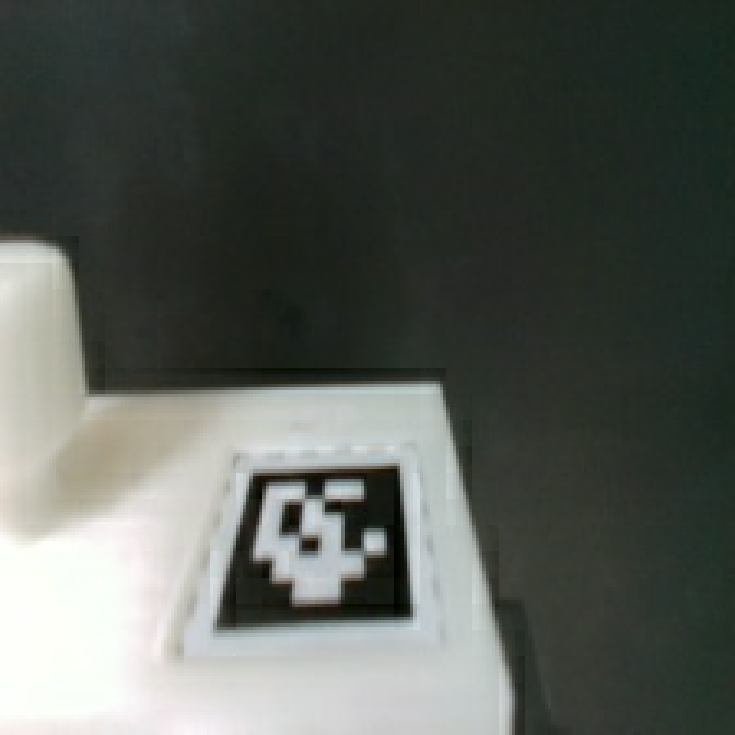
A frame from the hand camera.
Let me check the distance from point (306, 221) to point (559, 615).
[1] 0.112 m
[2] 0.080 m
[1] 0.112 m
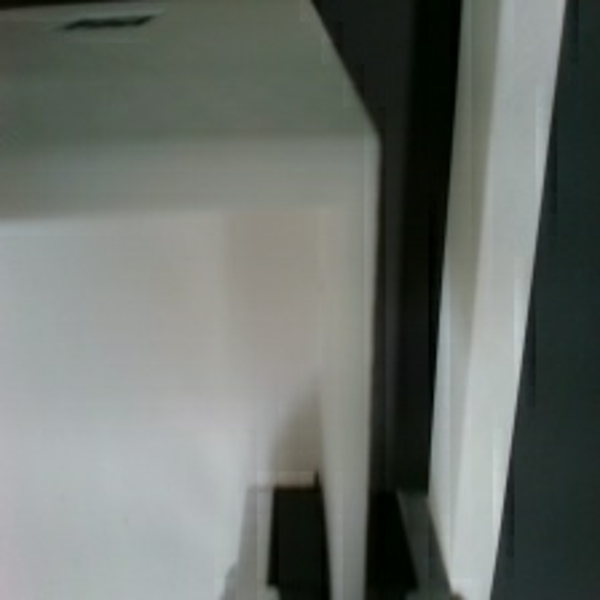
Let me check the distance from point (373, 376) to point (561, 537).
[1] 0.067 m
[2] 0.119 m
[2] 0.119 m
